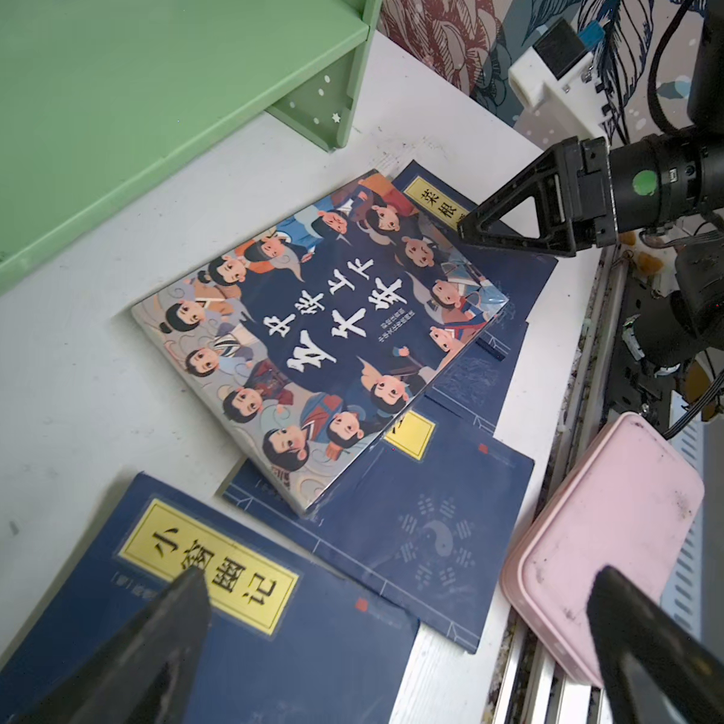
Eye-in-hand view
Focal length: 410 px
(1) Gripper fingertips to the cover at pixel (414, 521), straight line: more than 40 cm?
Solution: No
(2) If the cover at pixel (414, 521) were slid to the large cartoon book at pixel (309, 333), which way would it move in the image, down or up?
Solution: Up
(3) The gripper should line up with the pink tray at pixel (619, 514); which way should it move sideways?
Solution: Right
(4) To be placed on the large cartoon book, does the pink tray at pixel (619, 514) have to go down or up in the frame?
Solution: Up
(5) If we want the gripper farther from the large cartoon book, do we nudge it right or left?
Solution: Right
